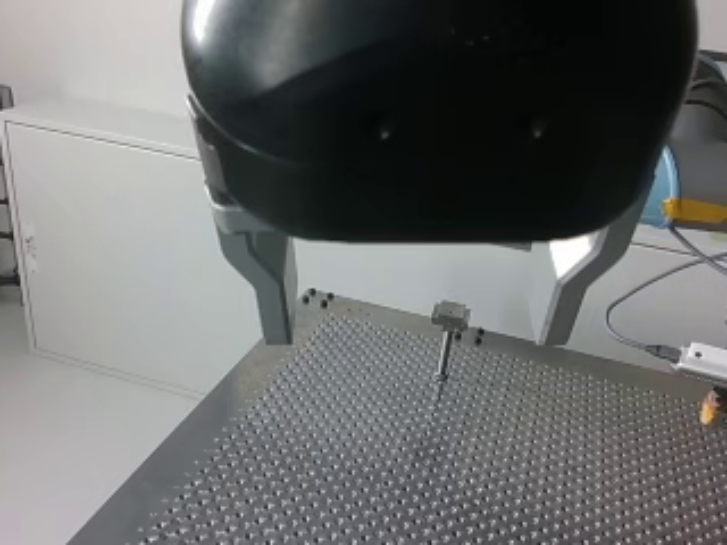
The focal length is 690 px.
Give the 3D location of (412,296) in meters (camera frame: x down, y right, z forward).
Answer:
(0.055, 0.112, 1.581)

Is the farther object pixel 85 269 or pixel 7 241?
pixel 7 241

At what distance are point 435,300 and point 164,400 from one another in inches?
33.10

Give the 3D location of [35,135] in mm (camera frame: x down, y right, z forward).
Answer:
(-343, -820, 1746)

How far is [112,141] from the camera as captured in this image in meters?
1.68

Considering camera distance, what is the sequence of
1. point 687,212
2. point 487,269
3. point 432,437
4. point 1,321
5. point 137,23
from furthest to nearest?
point 1,321, point 137,23, point 487,269, point 432,437, point 687,212

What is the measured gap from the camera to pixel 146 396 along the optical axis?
191.8cm

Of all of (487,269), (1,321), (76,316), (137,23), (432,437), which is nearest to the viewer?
(432,437)

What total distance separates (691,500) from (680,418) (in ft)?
0.53

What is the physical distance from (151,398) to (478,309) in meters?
0.96

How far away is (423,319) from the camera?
105.4 cm

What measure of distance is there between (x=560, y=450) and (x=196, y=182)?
1.14 metres

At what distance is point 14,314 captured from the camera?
2.24 m

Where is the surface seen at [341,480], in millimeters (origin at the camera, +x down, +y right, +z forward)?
(217, -22, 713)

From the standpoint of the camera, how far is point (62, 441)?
1.72 m

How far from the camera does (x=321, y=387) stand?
86.1 centimetres

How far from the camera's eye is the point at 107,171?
1.72 metres

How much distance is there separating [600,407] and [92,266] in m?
1.43

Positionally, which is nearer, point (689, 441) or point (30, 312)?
point (689, 441)

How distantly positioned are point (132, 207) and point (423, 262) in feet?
2.47

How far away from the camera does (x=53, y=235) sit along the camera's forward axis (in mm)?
1853

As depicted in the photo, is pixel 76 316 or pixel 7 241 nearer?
pixel 76 316

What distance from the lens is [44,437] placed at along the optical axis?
1.73m
